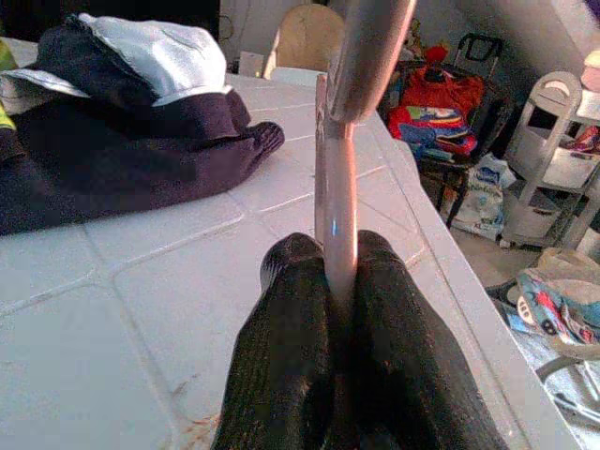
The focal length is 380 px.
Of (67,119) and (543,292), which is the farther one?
(543,292)

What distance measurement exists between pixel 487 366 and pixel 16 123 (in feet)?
1.135

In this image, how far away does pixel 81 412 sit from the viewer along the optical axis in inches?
5.27

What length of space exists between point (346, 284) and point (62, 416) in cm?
12.2

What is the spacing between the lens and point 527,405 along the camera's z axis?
16.8 cm

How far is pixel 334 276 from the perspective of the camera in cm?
7.5

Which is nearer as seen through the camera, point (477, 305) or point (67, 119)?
point (477, 305)

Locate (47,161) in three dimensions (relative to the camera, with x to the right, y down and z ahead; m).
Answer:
(-0.168, -0.038, 0.250)

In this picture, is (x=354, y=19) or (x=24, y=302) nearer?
(x=354, y=19)

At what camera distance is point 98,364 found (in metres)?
0.152

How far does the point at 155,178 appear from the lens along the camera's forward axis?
263 millimetres

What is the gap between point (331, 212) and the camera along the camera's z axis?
8.1cm

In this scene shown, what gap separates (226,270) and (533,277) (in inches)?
48.95

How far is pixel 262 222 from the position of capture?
0.268 m

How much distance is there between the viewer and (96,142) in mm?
274

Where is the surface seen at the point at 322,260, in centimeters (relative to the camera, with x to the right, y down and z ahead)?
(0.5, 0.8, 7.9)

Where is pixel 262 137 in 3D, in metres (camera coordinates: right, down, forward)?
(-0.035, -0.075, 0.349)

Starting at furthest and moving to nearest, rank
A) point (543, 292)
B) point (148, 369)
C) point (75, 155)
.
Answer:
point (543, 292), point (75, 155), point (148, 369)

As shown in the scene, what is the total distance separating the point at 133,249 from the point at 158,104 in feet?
0.431

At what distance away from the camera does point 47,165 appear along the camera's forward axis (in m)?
0.247

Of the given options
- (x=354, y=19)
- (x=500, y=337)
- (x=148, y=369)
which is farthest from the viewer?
(x=500, y=337)

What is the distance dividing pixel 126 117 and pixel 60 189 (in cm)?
9.3

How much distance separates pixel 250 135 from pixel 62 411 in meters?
0.255
